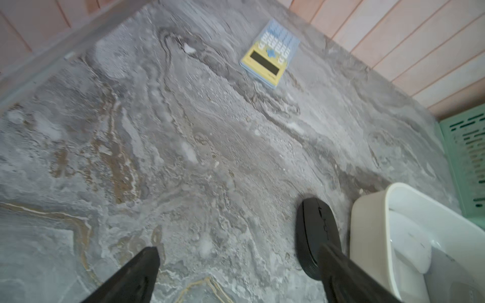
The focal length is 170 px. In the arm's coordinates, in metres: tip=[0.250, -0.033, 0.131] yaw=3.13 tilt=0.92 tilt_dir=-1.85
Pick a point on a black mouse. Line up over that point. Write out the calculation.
Black mouse: at (313, 227)
Where the gripper would land: (205, 241)
Offset right in the picture: about 0.136 m
Offset up in the picture: about 0.014 m
Picture right, in the arm's axes = (cos(yaw), sin(yaw)) = (cos(3.13), sin(3.13)) = (-1.000, 0.012)
Picture up, in the arm's axes = (-sin(yaw), cos(yaw)) = (-0.012, -1.000)
Move = offset right * picture right + offset up * picture up = 0.136 * (-1.000, 0.012) + 0.014 * (-0.012, -1.000) = (-0.136, -0.012) m
Goal = tip + move = (0.250, -0.033) + (-0.136, -0.012) = (0.114, -0.045) m
Distance to move = sqrt((-0.136)^2 + (-0.012)^2) = 0.137 m
Lined up to begin with (within 0.02 m)? 0.137 >= 0.02, so no
